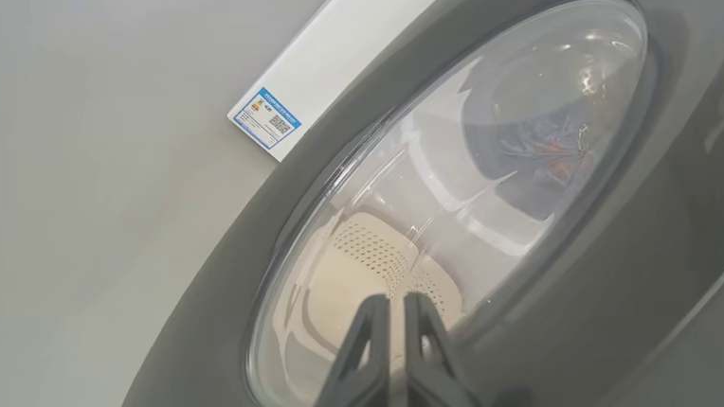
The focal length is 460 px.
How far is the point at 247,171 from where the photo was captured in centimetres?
78.5

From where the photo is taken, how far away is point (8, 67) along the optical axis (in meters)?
0.647

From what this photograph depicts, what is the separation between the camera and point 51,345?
55.1 cm

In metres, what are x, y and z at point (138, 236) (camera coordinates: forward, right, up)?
(0.662, -0.300, -0.046)

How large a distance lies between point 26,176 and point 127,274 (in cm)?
16.7

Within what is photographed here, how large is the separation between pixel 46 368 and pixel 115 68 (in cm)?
43.0

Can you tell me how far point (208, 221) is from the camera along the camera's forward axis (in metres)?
0.727

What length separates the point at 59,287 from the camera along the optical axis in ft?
1.911

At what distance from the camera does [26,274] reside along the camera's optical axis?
0.568m

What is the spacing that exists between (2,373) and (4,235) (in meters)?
0.160

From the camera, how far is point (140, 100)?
74.0 cm

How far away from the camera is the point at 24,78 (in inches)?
25.78

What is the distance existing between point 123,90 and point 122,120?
0.050 metres

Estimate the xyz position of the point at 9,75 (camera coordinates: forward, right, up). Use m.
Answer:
(0.647, -0.447, 0.163)

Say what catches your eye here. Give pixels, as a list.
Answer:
- blue-white label (267,120)
